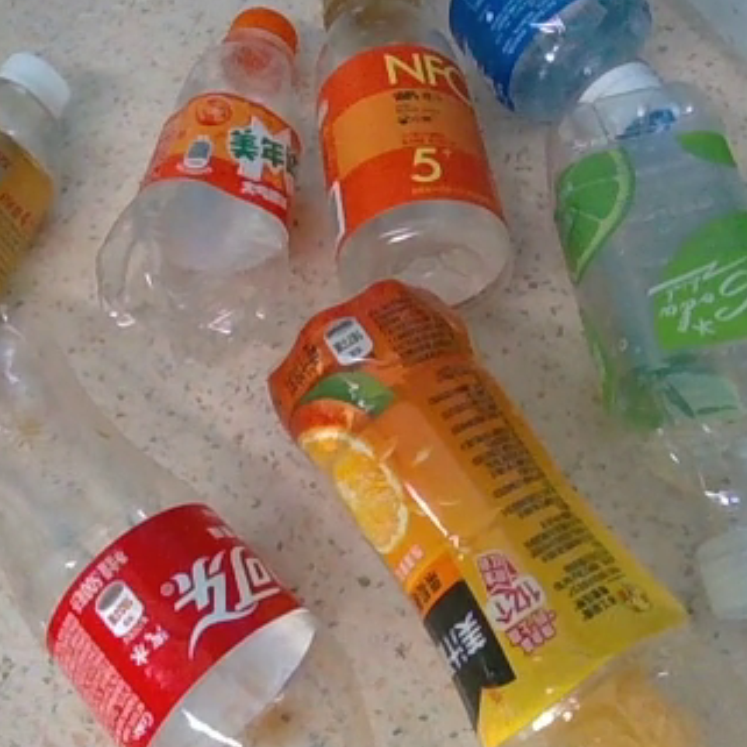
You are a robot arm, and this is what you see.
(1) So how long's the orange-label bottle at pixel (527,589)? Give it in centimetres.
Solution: Approximately 11.8 centimeters.
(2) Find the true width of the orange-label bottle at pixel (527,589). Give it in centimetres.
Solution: Approximately 5.2 centimeters.
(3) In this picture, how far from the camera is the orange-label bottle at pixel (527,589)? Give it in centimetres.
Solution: 22.2 centimeters.
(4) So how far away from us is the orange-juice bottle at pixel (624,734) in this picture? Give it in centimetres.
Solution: The orange-juice bottle at pixel (624,734) sits about 20.8 centimeters away.
